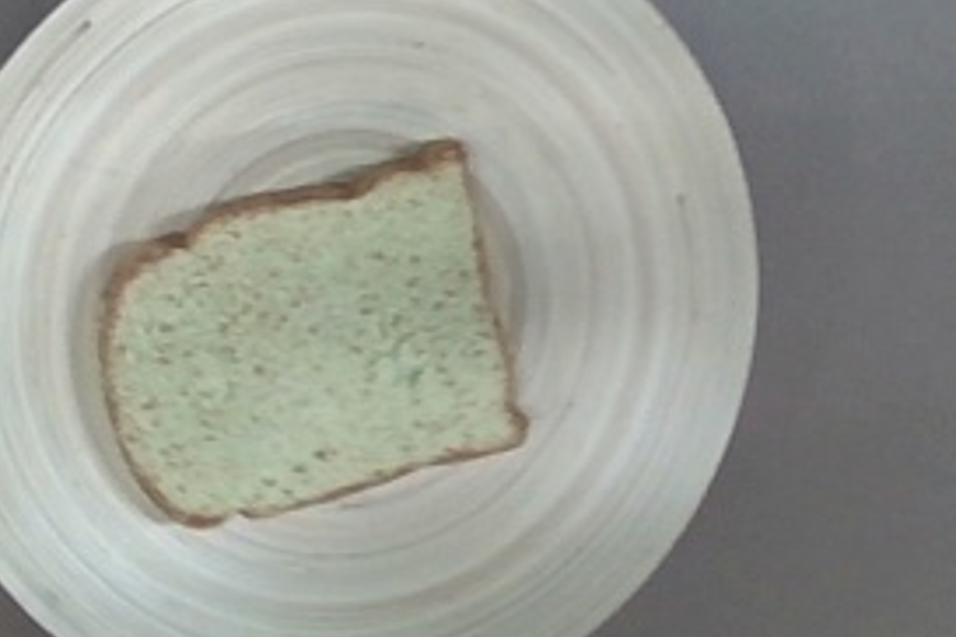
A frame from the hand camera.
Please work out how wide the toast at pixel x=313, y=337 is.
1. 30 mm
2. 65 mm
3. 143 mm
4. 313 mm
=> 3
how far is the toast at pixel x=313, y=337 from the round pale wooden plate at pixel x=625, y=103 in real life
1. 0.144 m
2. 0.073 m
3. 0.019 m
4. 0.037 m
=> 1
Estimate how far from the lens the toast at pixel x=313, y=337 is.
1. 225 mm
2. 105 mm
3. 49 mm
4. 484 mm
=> 4
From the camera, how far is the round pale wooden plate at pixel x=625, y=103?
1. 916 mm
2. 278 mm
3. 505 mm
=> 3
